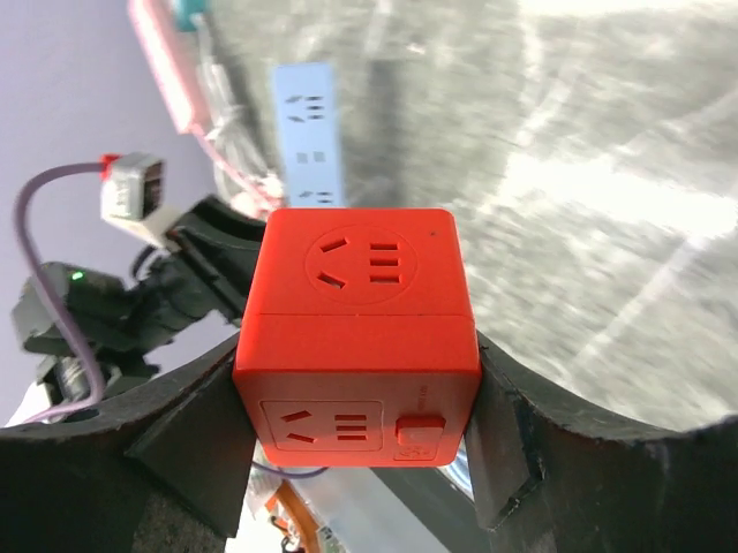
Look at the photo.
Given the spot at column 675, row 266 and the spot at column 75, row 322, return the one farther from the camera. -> The spot at column 75, row 322
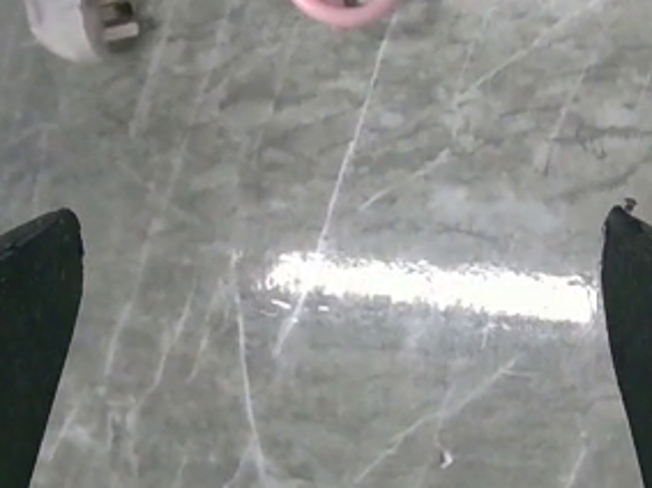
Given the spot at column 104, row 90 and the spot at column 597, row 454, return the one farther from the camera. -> The spot at column 104, row 90
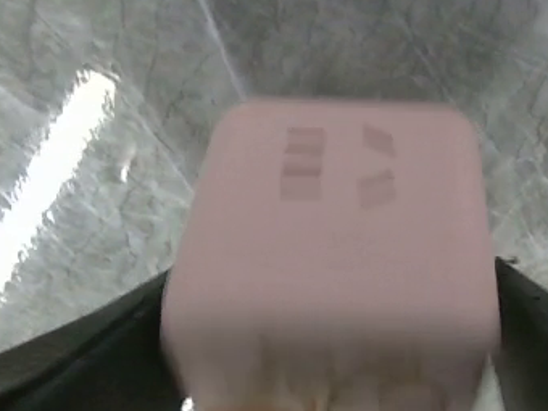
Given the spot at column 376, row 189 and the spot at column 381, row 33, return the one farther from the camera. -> The spot at column 381, row 33
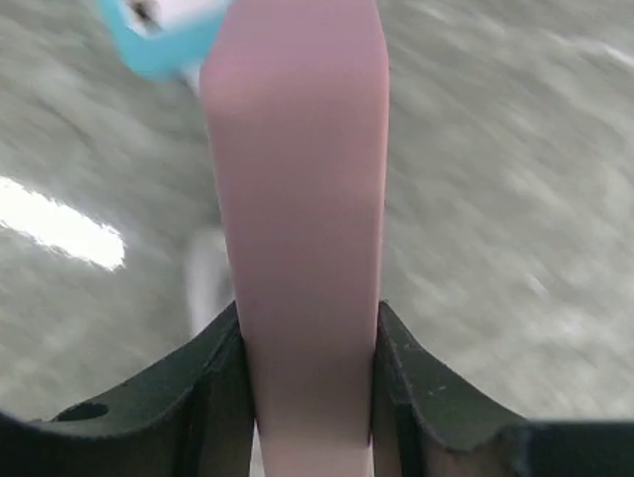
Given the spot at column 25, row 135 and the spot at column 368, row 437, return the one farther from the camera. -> The spot at column 25, row 135
